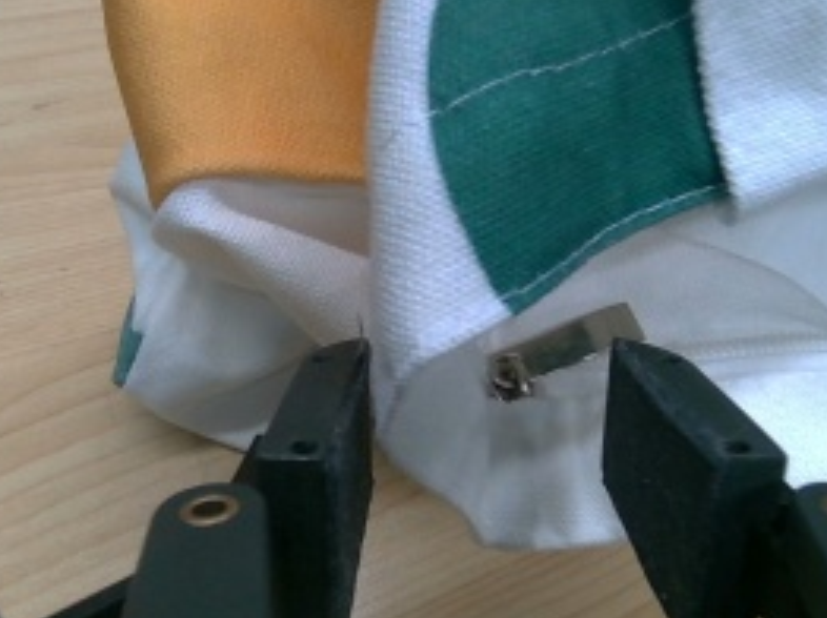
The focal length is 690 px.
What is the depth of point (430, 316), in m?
0.086
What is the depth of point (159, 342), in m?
0.165
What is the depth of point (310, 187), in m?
0.124
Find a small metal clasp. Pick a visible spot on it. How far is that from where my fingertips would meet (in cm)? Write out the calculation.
Where the fingertips would meet: pixel (479, 401), depth ≈ 11.4 cm
Small metal clasp: pixel (557, 354), depth ≈ 12.9 cm
Forward = object depth - fingertip depth = 12.9 - 11.4 = 1.5 cm
Right of the fingertips ≈ 1.6 cm
Down from the fingertips ≈ -0.8 cm
Straight-line distance = √(forward² + right² + down²) = √(1.5² + 1.6² + (-0.8)²) = 2.3 cm
